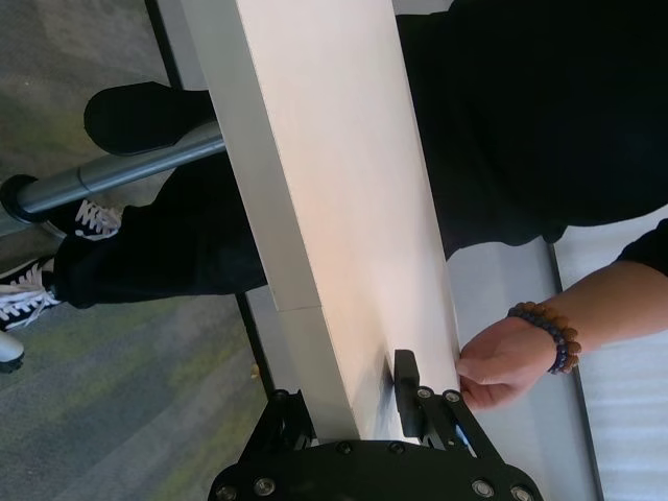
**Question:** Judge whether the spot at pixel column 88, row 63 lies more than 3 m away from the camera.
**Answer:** no

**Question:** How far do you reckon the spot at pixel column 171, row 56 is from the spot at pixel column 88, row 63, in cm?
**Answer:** From the spot at pixel column 171, row 56 to the spot at pixel column 88, row 63 it is 33.7 cm.

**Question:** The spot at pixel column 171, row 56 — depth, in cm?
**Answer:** The distance from the camera to the spot at pixel column 171, row 56 is 131.2 cm.

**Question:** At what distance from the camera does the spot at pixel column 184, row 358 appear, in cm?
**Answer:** The depth of the spot at pixel column 184, row 358 is 112.9 cm.

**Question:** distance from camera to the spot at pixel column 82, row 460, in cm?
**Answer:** The range from the camera to the spot at pixel column 82, row 460 is 81.5 cm.

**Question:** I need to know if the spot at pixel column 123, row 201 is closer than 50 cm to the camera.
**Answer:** no

